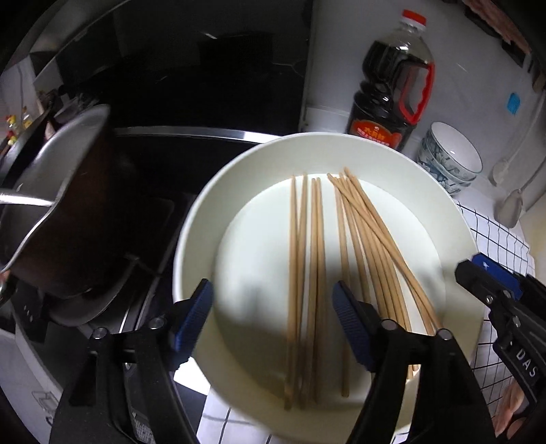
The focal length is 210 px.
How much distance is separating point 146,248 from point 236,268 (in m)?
0.120

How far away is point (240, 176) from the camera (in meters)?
0.194

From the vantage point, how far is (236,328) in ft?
0.533

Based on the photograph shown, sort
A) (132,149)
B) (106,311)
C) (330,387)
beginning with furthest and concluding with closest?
(132,149), (106,311), (330,387)

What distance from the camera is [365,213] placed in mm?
218

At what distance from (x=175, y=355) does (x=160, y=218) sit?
213mm

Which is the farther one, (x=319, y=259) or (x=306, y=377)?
(x=319, y=259)

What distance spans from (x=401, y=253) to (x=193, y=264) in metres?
0.210

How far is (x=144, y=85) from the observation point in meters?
0.260

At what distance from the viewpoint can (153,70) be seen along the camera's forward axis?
233 mm

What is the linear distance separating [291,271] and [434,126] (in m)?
0.328

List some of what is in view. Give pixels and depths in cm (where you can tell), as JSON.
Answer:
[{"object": "dark pot", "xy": [58, 205]}, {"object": "ladle", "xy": [512, 208]}, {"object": "white plate", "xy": [205, 212], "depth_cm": 16.4}]

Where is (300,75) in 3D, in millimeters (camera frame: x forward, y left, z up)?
(221, -35, 200)

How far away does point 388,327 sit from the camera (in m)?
0.068

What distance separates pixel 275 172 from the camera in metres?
0.227

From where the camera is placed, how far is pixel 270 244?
204 millimetres

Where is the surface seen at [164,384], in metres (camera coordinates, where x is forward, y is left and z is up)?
(0.042, 0.031, -0.045)

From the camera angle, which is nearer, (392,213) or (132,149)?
(392,213)
